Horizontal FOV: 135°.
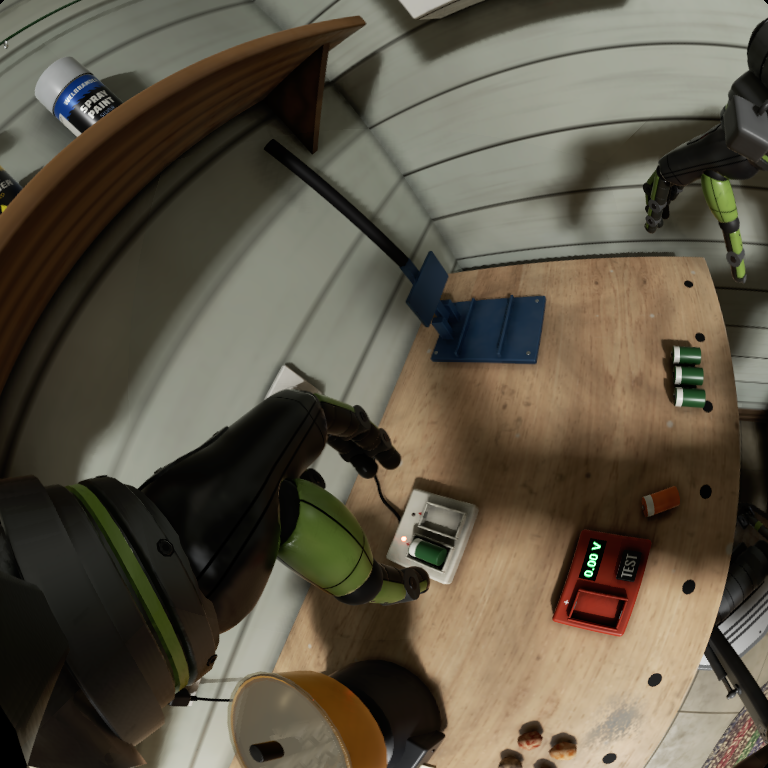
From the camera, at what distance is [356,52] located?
38.8 cm

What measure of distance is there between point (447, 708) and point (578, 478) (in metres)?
0.37

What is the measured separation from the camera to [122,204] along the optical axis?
0.814ft

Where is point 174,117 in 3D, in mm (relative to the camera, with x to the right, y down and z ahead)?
(-187, -237, 177)

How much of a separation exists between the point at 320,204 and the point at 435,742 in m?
0.81

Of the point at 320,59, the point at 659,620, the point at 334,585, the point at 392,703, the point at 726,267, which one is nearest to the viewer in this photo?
the point at 334,585

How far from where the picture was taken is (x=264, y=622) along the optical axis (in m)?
0.43

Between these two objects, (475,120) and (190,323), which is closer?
(190,323)

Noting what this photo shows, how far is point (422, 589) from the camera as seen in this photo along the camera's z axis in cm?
14.1

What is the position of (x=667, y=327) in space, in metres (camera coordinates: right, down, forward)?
(0.453, -0.090, 0.376)

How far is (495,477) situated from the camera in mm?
442

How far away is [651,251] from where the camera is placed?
514 millimetres

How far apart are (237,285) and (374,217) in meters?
0.33

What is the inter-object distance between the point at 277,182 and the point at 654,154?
26.46 inches

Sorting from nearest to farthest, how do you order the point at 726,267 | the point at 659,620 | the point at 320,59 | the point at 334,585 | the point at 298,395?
the point at 334,585, the point at 298,395, the point at 659,620, the point at 320,59, the point at 726,267

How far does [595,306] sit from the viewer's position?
47.8 cm

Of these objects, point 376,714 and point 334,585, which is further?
point 376,714

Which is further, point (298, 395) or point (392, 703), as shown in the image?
point (392, 703)

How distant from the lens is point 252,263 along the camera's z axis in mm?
413

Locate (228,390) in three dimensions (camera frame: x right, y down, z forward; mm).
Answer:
(-208, 9, 402)

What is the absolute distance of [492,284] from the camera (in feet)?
2.14

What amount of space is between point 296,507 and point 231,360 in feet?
1.20

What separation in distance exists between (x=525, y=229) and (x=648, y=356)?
424 mm
